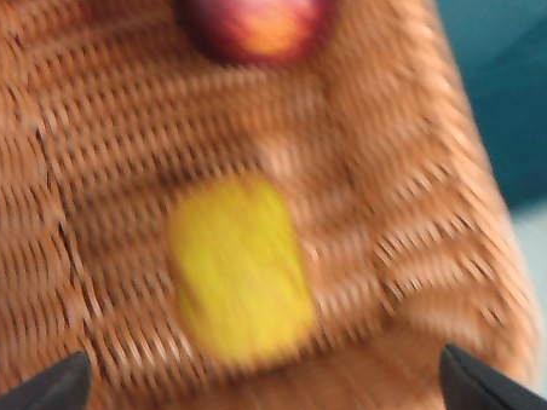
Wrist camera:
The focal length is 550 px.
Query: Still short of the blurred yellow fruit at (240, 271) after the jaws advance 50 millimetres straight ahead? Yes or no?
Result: Yes
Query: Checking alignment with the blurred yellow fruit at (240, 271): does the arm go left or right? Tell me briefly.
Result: The blurred yellow fruit at (240, 271) is positioned to the gripper's left.
